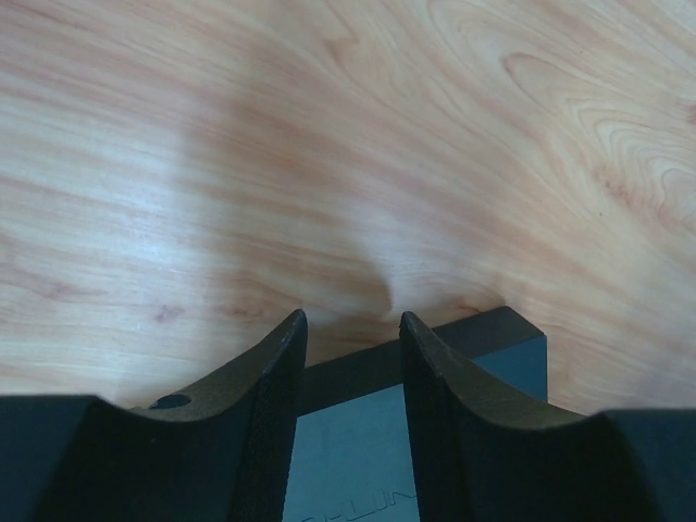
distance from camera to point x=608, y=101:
5.9in
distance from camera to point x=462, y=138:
5.6in
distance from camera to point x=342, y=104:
5.1in
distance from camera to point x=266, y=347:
4.2in
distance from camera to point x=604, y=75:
5.8in
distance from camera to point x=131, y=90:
4.6in
